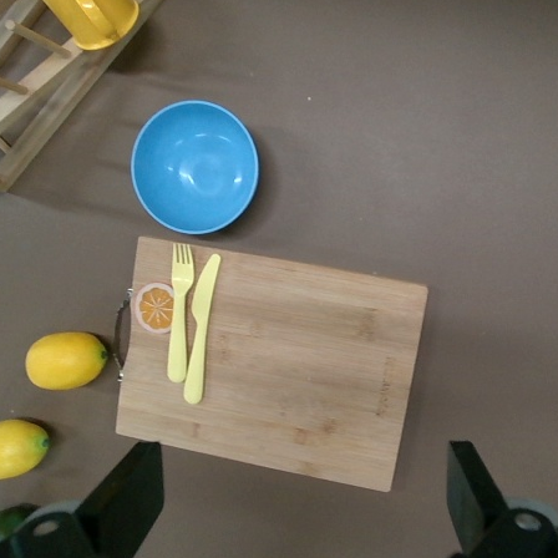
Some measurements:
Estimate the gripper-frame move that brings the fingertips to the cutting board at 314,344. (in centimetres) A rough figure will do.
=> Left by 2 cm, down by 5 cm, forward by 37 cm.
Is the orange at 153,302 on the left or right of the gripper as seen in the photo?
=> Left.
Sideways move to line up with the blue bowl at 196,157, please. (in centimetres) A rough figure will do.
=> Left by 15 cm.
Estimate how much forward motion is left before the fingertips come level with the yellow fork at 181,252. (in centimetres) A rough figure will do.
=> 38 cm.
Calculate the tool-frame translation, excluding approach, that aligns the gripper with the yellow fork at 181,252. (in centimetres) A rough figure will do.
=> Left by 16 cm, up by 5 cm.
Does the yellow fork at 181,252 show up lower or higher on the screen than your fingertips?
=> Higher.
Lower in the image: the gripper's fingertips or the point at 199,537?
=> The point at 199,537.
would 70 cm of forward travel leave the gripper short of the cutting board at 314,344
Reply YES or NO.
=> NO.
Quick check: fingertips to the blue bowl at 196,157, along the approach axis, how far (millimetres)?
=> 386 mm.
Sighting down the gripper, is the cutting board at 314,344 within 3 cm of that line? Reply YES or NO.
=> NO.
